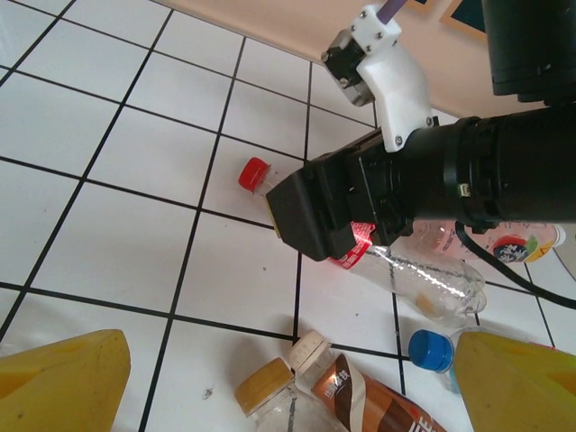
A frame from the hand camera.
Prompt: Depth to the spot at pixel (x=468, y=171), please.
Options: 0.363 meters | 0.083 meters | 0.174 meters | 0.761 meters
Response: 0.174 meters

Prompt: does the spot at pixel (x=36, y=300) sit closer to the lens than the spot at pixel (x=452, y=110) does
Options: No | Yes
Response: Yes

Prompt: When you look at this photo, can you tell me which of the two, the spot at pixel (x=561, y=275) or the spot at pixel (x=102, y=170), is positioned farther away from the camera that took it?
Options: the spot at pixel (x=561, y=275) | the spot at pixel (x=102, y=170)
Response: the spot at pixel (x=561, y=275)

Prompt: How far is the spot at pixel (x=468, y=171) located from the spot at pixel (x=102, y=170)?
Options: 0.481 meters | 1.354 meters | 0.807 meters | 0.287 meters
Response: 0.287 meters

Prompt: Guess how far the spot at pixel (x=423, y=292) is from the lens.
Options: 0.359 meters | 0.179 meters
Response: 0.359 meters

Prompt: What distance is the spot at pixel (x=389, y=319) from the camera at?
Options: 0.659 meters | 0.331 meters | 0.166 meters
Response: 0.331 meters

